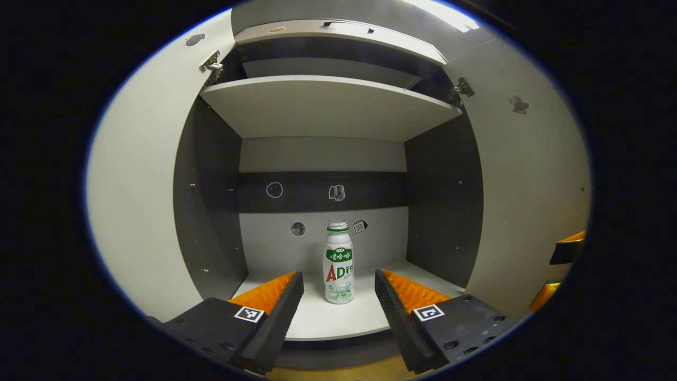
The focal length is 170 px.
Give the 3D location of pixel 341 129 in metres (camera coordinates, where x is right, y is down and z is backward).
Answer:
(0.011, -0.184, -0.406)

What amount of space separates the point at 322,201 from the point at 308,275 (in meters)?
0.242

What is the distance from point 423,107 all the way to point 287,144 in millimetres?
353

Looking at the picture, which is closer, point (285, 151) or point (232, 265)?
point (232, 265)

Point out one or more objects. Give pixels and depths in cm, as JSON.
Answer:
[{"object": "white bottle", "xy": [338, 264], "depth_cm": 28.0}]

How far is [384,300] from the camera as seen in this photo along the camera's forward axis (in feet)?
0.346

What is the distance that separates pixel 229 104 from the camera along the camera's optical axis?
0.224 m

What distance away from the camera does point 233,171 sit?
0.361 metres

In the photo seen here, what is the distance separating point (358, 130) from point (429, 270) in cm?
46.8

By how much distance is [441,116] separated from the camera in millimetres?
283

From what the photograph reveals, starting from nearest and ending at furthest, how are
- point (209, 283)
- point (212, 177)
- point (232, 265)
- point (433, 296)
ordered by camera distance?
point (433, 296), point (209, 283), point (212, 177), point (232, 265)

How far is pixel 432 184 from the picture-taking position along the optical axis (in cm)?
38.0

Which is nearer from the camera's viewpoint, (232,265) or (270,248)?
(232,265)

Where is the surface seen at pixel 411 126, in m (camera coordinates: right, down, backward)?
(0.185, -0.190, -0.363)

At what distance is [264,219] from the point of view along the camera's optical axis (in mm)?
408

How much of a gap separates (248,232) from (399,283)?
408mm

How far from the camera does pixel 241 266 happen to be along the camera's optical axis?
35.4 cm

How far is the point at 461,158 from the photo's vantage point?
277 mm
